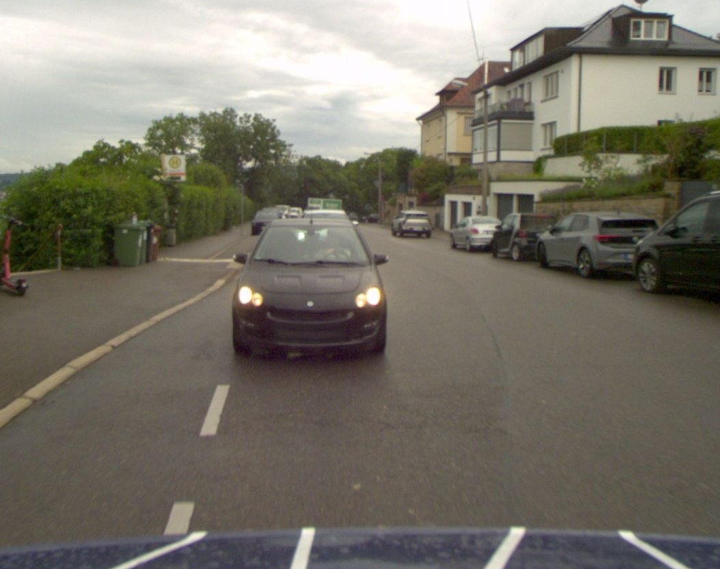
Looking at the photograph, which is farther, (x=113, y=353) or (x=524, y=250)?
(x=524, y=250)

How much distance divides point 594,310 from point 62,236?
10640 mm

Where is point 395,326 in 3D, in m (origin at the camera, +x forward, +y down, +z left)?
(9.06, 0.57, -0.46)

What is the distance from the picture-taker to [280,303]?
21.2 ft

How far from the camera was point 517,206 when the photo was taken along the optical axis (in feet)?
105

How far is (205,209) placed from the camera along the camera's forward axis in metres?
28.4

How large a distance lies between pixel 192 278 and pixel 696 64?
36.7 metres

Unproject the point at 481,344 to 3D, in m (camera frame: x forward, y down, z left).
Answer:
(7.95, 0.70, -1.46)

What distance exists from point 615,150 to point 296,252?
2459cm

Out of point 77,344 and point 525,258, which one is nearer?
point 77,344

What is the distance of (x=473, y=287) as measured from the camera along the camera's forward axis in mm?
13349

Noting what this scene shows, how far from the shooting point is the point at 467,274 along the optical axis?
16.0 meters

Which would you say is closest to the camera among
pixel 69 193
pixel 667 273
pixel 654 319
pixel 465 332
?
pixel 465 332

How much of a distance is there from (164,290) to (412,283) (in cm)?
540

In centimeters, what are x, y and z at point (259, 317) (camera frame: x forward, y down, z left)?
(646, 33, 107)

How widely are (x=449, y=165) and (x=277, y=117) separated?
2967 cm

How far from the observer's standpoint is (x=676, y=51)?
1460 inches

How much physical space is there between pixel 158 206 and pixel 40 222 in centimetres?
584

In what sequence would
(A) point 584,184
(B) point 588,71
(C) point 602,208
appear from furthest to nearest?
1. (B) point 588,71
2. (A) point 584,184
3. (C) point 602,208

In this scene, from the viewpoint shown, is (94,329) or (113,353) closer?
(113,353)

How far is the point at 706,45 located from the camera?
126ft

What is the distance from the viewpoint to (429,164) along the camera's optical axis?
5152 cm

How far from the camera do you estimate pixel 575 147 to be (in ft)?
106
